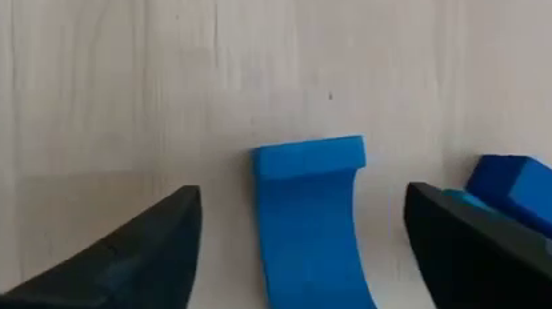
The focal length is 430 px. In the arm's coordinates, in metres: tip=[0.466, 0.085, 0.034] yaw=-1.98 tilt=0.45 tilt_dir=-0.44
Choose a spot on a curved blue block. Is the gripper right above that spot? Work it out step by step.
Curved blue block: pixel (316, 249)
Where the gripper would land: (290, 205)
Offset right in the picture ≈ 0.008 m
Offset up in the picture ≈ -0.014 m
Picture right, in the arm's axes = (cos(yaw), sin(yaw)) = (cos(-1.98), sin(-1.98)) = (-0.398, -0.917)
Picture up, in the arm's axes = (-sin(yaw), cos(yaw)) = (0.917, -0.398)
Move = offset right × picture right + offset up × picture up = 0.008 × (-0.398, -0.917) + (-0.014) × (0.917, -0.398) = (-0.016, -0.002) m
New position = tip + move = (0.466, 0.085) + (-0.016, -0.002) = (0.450, 0.083) m
Length of the move = √((-0.016)² + (-0.002)²) = 0.016 m
Lined up (within 0.02 m)? 0.016 < 0.02, so yes
